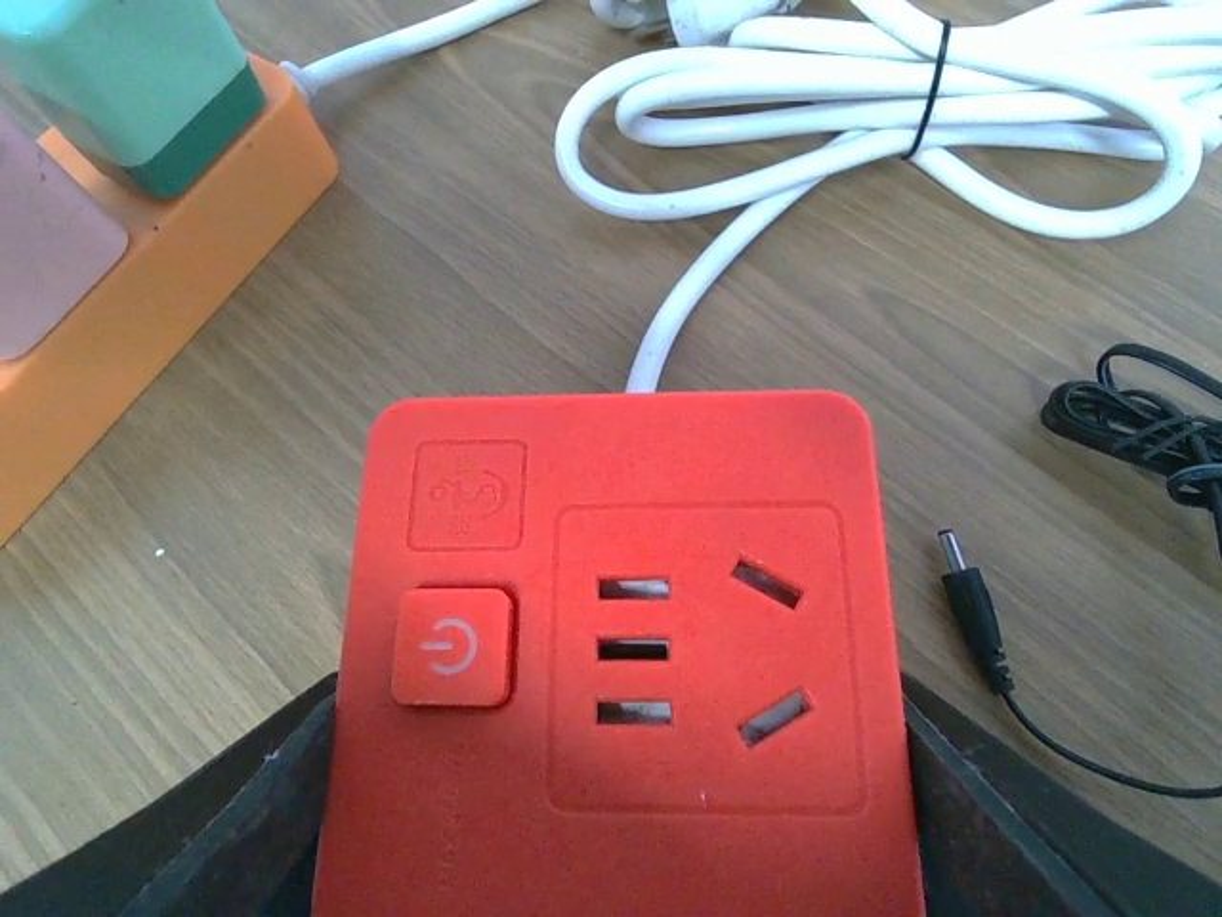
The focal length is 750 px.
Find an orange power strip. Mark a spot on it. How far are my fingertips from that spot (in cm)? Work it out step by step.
Where the fingertips would meet: at (617, 718), depth ≈ 9.6 cm
Orange power strip: at (621, 705), depth ≈ 7.6 cm
Forward = object depth - fingertip depth = 7.6 - 9.6 = -2.0 cm
Right of the fingertips ≈ 0.0 cm
Down from the fingertips ≈ -0.8 cm
Total distance = √(forward² + right² + down²) = √((-2.0)² + 0.0² + (-0.8)²) = 2.2 cm
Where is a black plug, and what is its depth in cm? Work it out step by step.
Pixel: (965, 587)
Edge pixels: (943, 532), (1006, 694)
Size in pixels = √((1006 - 943)² + (694 - 532)²) = 174 px
True size ≈ 3.5 cm
Distance = focal length · true size / size in pixels = 750 · 3.5 / 174 = 15.1 cm
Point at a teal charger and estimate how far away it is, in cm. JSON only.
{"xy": [149, 86], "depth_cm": 16.0}
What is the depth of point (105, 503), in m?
0.18
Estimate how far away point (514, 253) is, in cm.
19.7
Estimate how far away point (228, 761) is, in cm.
7.6
